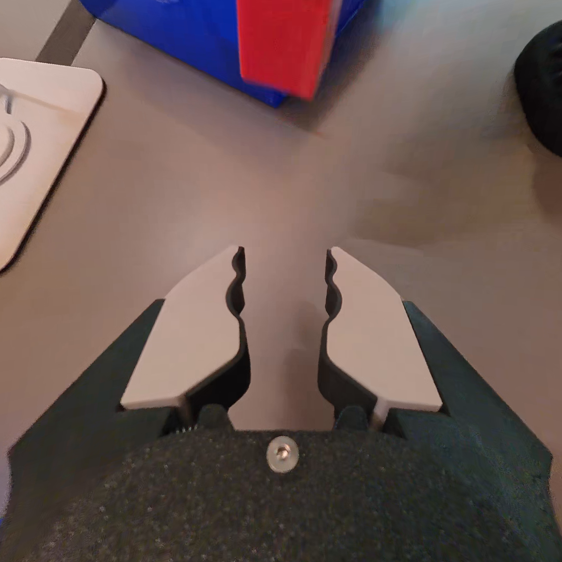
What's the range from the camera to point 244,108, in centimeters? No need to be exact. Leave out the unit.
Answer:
24
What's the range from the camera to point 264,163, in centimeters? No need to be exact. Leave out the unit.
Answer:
22
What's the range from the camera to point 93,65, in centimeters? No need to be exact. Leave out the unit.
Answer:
28
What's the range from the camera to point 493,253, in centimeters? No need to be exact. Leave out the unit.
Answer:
18
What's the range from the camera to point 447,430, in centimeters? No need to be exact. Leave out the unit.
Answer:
6
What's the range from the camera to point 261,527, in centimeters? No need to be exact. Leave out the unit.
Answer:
4
